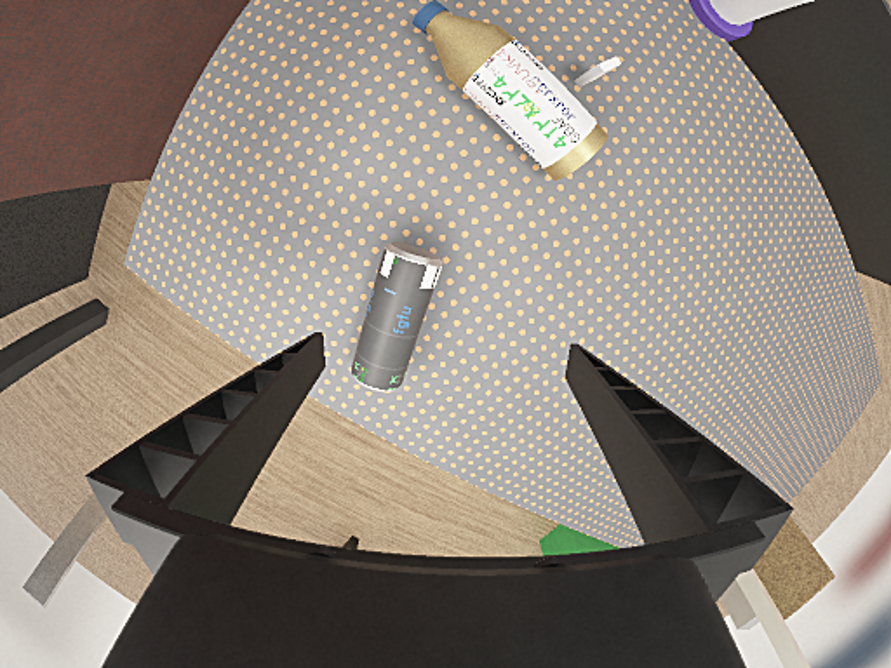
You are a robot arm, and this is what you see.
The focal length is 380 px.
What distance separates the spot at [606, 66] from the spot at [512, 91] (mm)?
86mm

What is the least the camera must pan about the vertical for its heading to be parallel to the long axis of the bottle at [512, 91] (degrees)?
43 deg

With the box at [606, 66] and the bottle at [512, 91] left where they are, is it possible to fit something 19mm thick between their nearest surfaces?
yes

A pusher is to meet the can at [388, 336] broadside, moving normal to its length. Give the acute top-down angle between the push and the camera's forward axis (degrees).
71 deg

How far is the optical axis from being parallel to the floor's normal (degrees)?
22 deg

